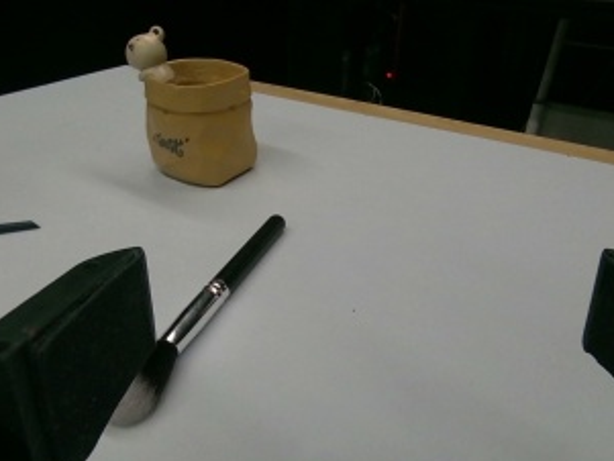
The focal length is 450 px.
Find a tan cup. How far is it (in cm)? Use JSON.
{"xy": [200, 107], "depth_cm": 30.1}
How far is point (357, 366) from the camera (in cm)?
19.8
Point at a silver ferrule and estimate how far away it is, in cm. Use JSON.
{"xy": [207, 302], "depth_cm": 21.6}
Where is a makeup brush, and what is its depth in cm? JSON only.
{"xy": [139, 400], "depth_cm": 16.9}
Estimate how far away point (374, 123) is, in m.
0.45
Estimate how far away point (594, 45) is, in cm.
138.3
